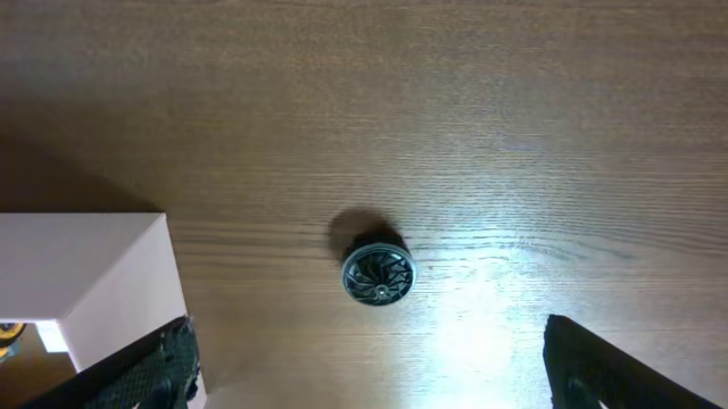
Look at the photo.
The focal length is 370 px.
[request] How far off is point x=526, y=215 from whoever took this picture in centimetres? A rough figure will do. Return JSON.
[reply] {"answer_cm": 26}
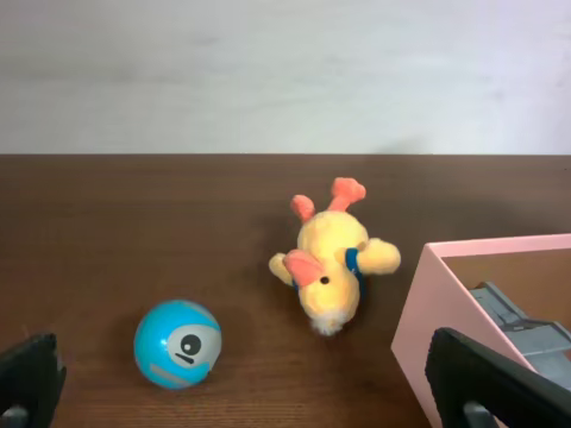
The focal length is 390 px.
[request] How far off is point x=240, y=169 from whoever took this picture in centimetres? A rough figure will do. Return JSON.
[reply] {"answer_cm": 57}
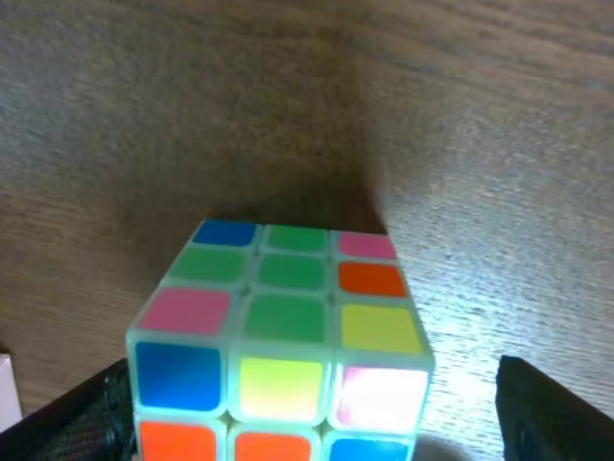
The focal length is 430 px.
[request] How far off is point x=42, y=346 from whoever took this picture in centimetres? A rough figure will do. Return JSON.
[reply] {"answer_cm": 15}
